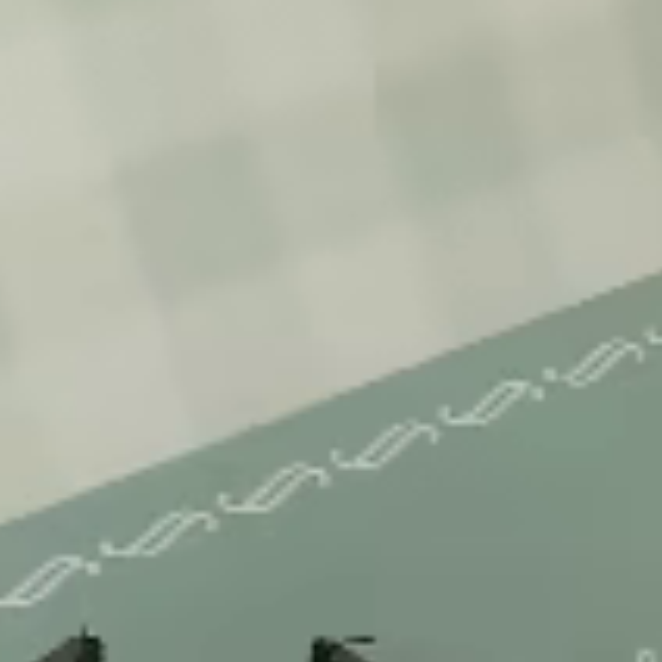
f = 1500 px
Estimate the camera's range to the surface at (459, 15).
(A) 42.2 cm
(B) 26.3 cm
(A)
From the camera, how far is the surface at (508, 59)?
(A) 75.7 cm
(B) 42.8 cm
(B)
What is the distance between the camera and the surface at (577, 371)?
(A) 92.0 cm
(B) 44.1 cm
(C) 400.6 cm
(D) 191.9 cm
(B)
So how far is the surface at (577, 371) from the surface at (346, 28)?
(A) 24.0 cm
(B) 5.8 cm
(C) 11.8 cm
(C)
